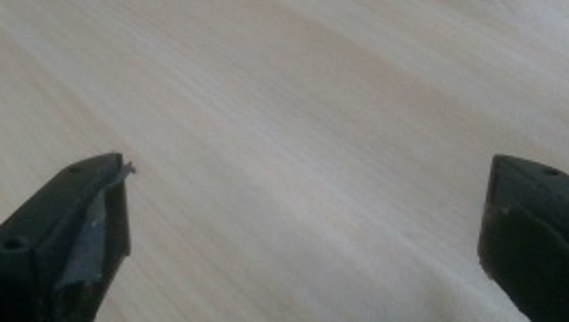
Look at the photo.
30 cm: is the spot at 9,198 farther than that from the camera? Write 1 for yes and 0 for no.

0

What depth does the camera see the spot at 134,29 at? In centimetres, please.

18.7 cm

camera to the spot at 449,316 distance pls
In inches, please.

5.1 in

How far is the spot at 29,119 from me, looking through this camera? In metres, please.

0.171 m

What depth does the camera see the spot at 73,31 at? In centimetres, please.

19.0 cm

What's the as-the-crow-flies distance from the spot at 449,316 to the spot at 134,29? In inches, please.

6.0 in

